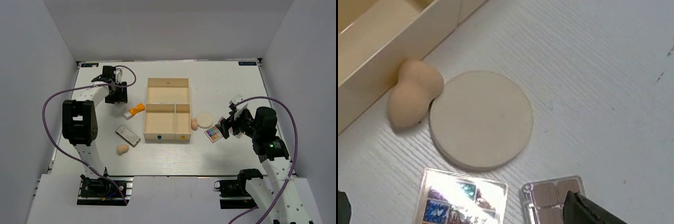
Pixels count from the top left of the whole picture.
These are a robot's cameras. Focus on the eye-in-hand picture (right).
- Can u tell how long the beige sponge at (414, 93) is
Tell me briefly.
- The length of the beige sponge at (414, 93) is about 0.060 m.
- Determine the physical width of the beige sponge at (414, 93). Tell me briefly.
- The breadth of the beige sponge at (414, 93) is about 0.032 m.
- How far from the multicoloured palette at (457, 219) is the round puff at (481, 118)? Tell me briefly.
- distance from the round puff at (481, 118) to the multicoloured palette at (457, 219) is roughly 0.087 m
